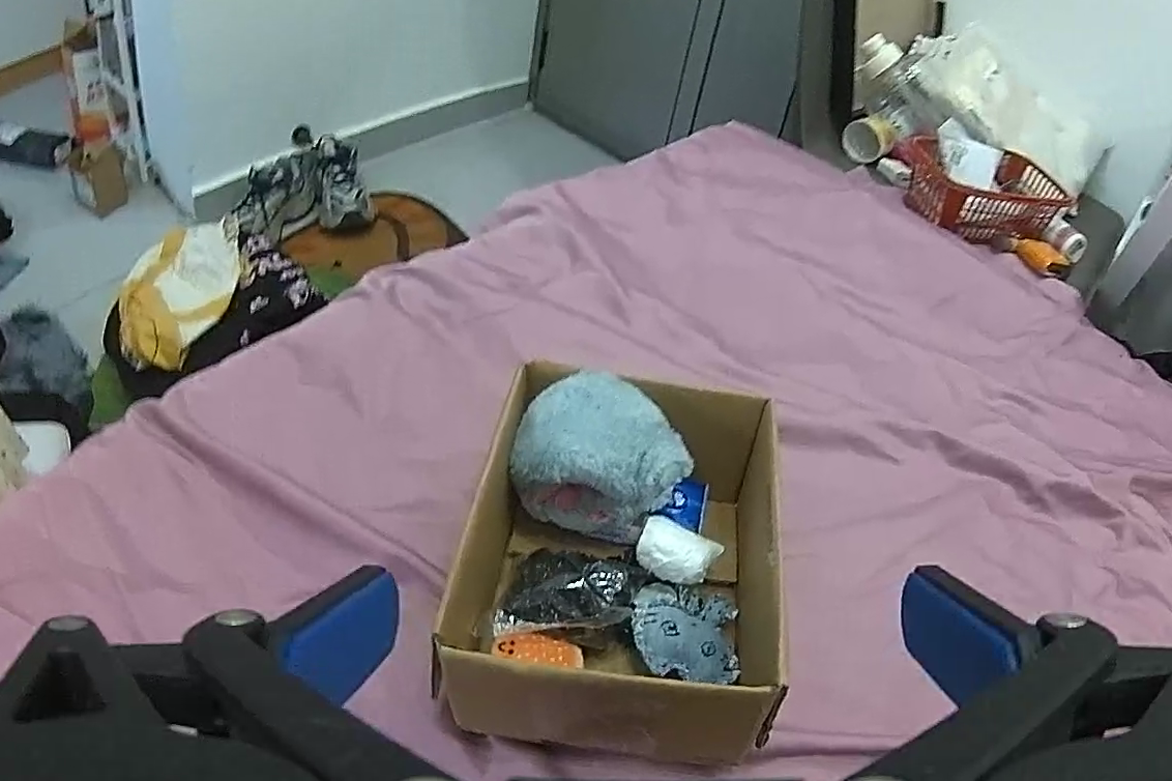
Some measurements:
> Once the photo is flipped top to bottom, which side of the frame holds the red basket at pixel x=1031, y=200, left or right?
Right
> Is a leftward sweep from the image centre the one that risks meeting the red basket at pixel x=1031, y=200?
No
